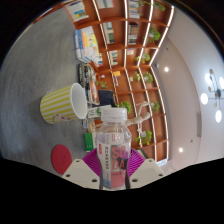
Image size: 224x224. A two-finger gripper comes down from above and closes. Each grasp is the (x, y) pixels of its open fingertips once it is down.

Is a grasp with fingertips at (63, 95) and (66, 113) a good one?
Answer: No

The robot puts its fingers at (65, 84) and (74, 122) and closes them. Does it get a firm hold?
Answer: Yes

